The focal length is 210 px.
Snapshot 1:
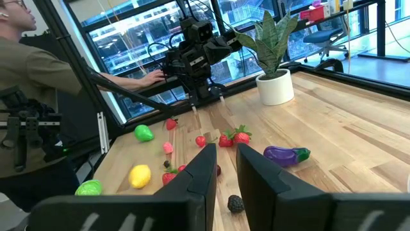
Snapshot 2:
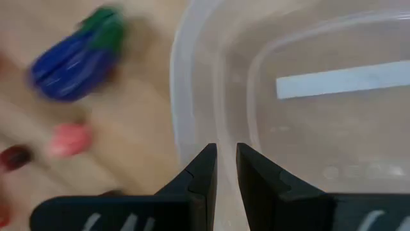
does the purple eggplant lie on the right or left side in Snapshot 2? left
